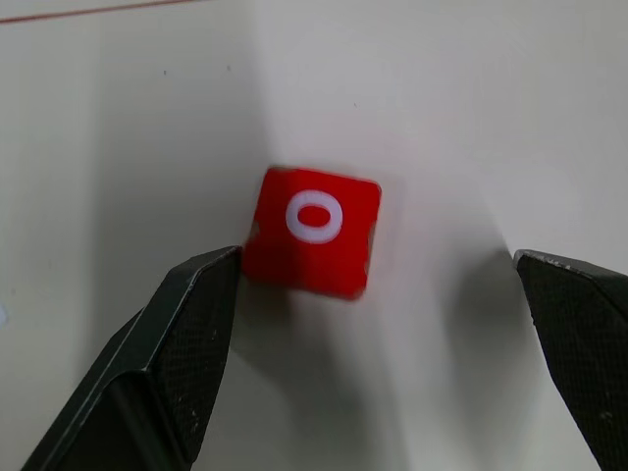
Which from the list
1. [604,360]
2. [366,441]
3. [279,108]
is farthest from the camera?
[279,108]

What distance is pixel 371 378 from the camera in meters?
0.094

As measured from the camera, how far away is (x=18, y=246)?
0.337ft

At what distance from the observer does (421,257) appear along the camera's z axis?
0.104 m

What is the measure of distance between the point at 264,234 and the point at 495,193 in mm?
68

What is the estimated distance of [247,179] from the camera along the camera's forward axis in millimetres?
109

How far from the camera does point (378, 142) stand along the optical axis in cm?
11.5

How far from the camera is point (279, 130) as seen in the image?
0.115 meters

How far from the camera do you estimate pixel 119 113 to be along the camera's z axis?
0.118 meters

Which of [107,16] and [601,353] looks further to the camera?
[107,16]

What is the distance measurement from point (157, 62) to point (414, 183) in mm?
90

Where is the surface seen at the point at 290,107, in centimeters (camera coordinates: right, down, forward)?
(-0.6, -3.9, 11.9)

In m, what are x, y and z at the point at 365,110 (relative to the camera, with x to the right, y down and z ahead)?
(0.017, -0.038, 0.119)

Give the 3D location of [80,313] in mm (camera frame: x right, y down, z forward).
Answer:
(-58, 20, 97)

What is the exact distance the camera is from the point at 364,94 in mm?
121

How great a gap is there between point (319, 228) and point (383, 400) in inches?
1.76

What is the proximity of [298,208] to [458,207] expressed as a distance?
4.6 centimetres

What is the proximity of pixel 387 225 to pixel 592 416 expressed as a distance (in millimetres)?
59

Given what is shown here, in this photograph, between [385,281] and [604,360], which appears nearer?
[604,360]

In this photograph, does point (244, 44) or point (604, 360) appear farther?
point (244, 44)

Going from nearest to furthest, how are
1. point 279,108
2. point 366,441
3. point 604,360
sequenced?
1. point 604,360
2. point 366,441
3. point 279,108

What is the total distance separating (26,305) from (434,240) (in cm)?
10.8

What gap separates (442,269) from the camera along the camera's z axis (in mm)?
104
